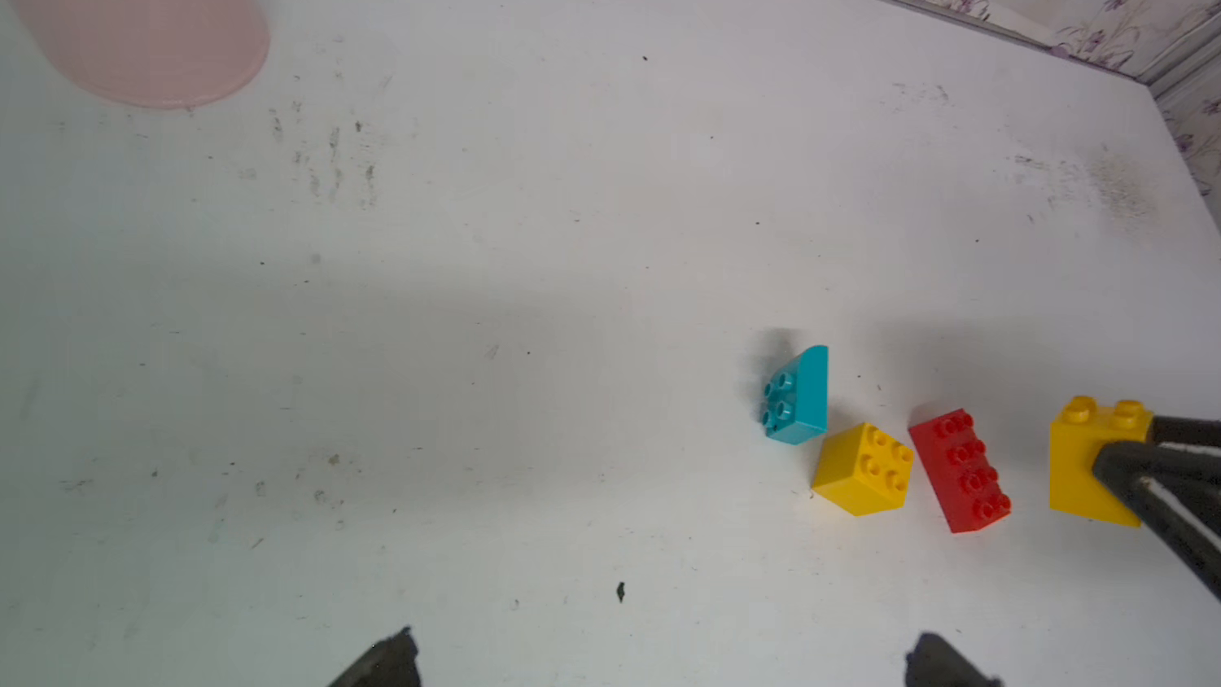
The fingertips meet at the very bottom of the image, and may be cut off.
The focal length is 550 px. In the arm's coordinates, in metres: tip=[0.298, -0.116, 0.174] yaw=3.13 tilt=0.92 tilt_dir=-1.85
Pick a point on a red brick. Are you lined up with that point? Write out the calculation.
Red brick: pixel (960, 469)
Where the gripper would land if lowered straight down: (537, 629)
Gap right in the picture ≈ 0.244 m
Gap up in the picture ≈ 0.079 m
Picture right, in the arm's axes = (cos(yaw), sin(yaw)) = (cos(3.13), sin(3.13)) = (-1.000, 0.012)
Picture up, in the arm's axes = (-sin(yaw), cos(yaw)) = (-0.012, -1.000)
Move = gap right × picture right + gap up × picture up = 0.244 × (-1.000, 0.012) + 0.079 × (-0.012, -1.000) = (-0.245, -0.076) m
Target = tip + move = (0.298, -0.116) + (-0.245, -0.076) = (0.053, -0.192) m
Distance to move = √((-0.245)² + (-0.076)²) = 0.257 m
Lined up (within 0.02 m)? 0.257 ≥ 0.02, so no
